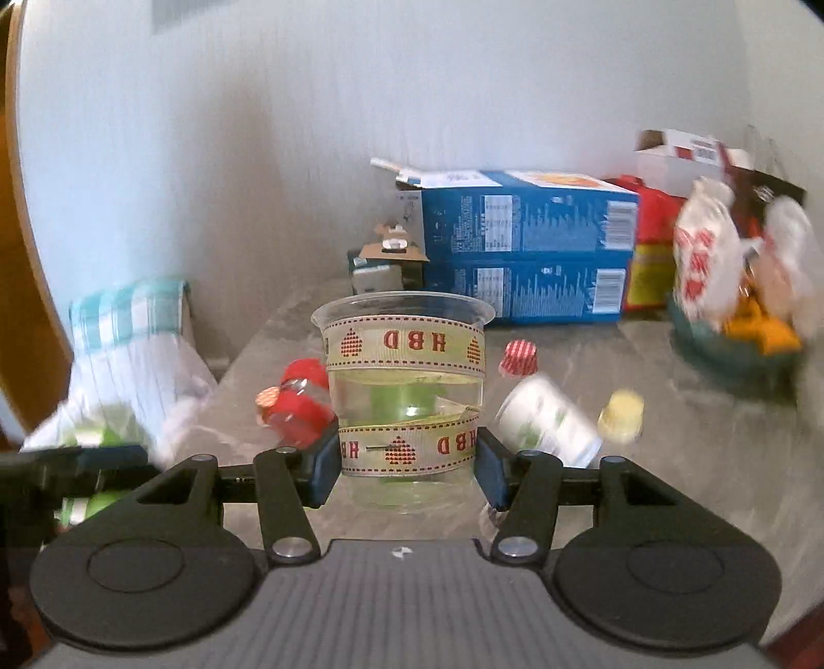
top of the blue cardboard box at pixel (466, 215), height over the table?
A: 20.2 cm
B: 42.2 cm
A
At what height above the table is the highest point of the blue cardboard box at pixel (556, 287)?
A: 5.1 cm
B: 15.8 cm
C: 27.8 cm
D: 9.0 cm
D
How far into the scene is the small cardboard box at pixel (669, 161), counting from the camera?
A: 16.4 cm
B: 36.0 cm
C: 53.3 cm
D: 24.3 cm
C
